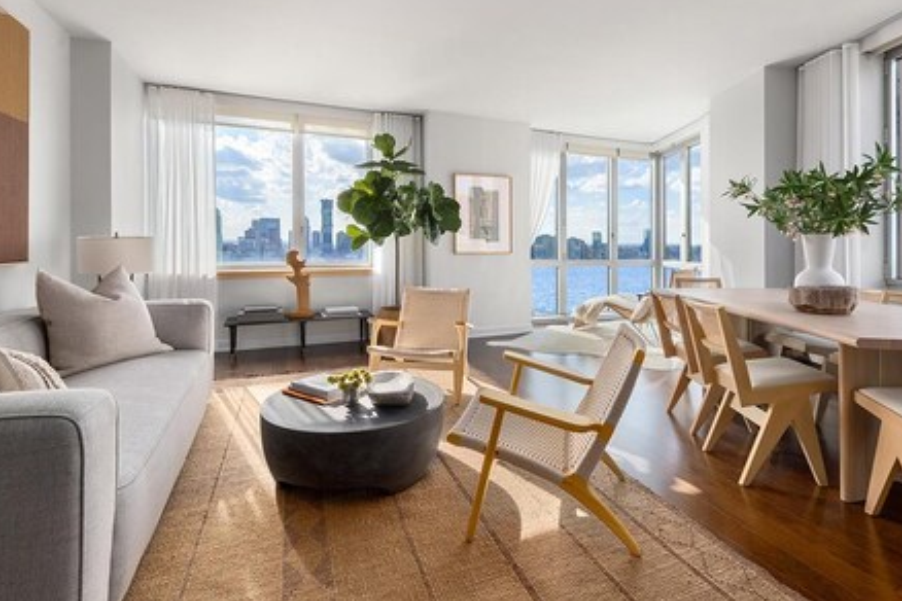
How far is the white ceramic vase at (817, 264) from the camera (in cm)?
262.9
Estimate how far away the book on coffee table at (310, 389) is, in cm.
241.9
